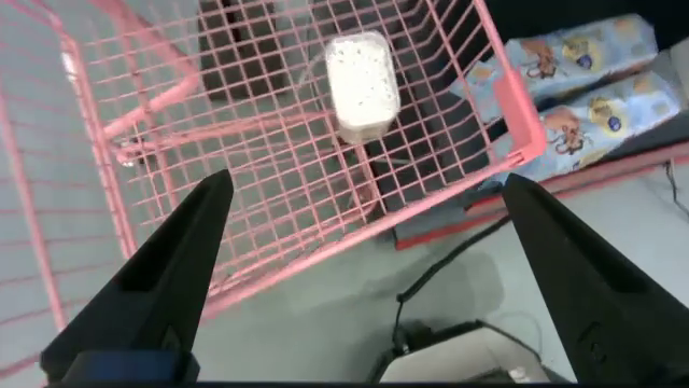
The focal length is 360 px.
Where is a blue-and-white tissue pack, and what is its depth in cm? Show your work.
Position in the image: (618, 111)
Edges: (567, 105), (591, 162)
Apparent span = √((591 − 567)² + (162 − 105)²) = 62 px
Real span ≈ 8.2 cm
Distance from the camera = focal length × real span ÷ apparent span = 360 × 8.2 ÷ 62 = 47.6 cm
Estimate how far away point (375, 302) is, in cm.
99.3
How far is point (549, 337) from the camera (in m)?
1.058
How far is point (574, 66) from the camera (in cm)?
44.6
